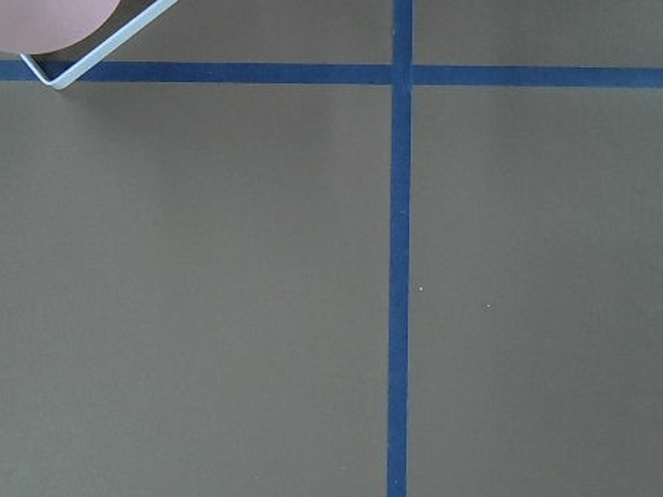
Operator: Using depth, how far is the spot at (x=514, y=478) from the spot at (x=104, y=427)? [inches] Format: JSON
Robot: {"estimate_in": 8.2}
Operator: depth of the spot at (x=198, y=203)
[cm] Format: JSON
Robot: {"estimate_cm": 33.5}
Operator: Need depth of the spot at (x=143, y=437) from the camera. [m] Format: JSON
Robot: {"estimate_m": 0.341}
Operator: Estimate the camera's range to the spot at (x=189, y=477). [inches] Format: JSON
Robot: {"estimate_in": 13.6}
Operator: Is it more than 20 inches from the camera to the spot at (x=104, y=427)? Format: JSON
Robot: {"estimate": false}
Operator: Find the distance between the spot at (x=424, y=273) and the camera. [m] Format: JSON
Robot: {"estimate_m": 0.345}
